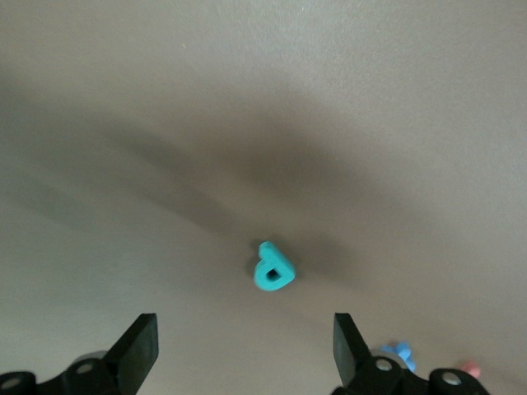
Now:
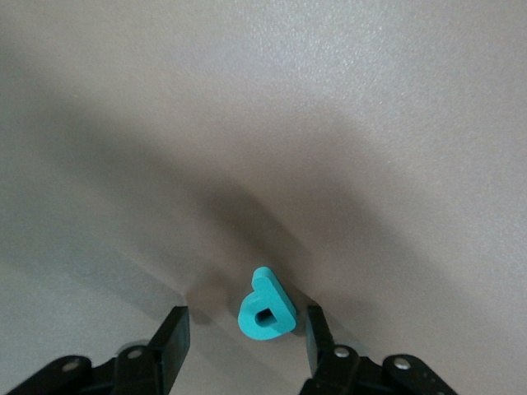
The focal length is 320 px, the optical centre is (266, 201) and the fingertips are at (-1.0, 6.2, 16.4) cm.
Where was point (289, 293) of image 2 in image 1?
[288, 254]
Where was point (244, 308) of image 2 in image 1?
[256, 271]
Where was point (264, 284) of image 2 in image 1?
[269, 254]
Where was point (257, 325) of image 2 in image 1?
[267, 281]
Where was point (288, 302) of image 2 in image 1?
[288, 263]
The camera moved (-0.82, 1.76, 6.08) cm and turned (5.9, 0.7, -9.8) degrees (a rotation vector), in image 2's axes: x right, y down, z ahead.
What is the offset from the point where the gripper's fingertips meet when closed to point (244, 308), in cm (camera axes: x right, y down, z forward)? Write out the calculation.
Match in image 1: (256, 271)
Lens distortion: small
With the camera's turn undone = (256, 271) rotated by (-5.9, -0.7, 9.8) degrees = (237, 303)
Shift in x = 237 - 244 = -7 px, too small to triangulate
Estimated depth ≈ 14.4 cm
Right of the camera = (x - centre x) × depth / focal length = (244 - 266) × 14.4 / 320 = -1.0 cm
Down from the camera = (y - centre y) × depth / focal length = (308 - 201) × 14.4 / 320 = 4.8 cm
Offset = (right, down, depth) - fingertips = (-1.0, 4.8, 14.4) - (-1.0, 6.2, 16.4) = (0.0, -1.4, -2.0) cm
Would the fingertips close on that exact spot? maybe
